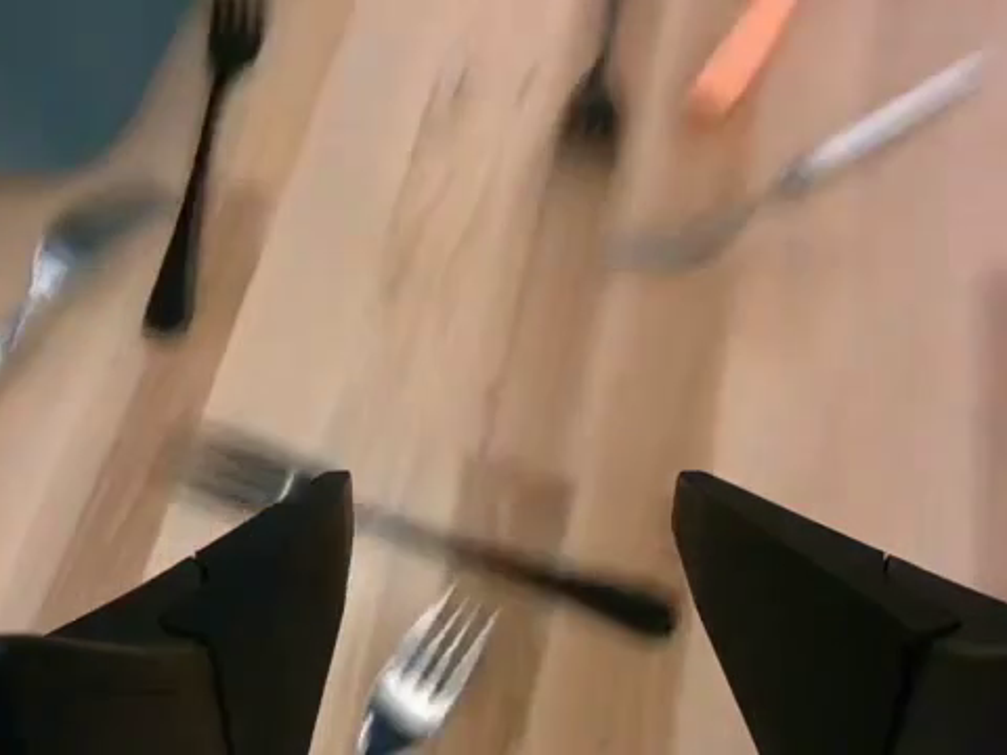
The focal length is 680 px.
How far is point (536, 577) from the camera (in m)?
0.218
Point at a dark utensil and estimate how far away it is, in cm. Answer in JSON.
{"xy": [246, 472], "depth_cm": 22.9}
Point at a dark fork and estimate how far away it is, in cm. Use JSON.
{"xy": [231, 38], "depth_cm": 28.3}
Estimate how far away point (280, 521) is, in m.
0.085
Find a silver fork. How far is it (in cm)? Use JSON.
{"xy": [429, 670], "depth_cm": 21.0}
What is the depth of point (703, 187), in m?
0.261
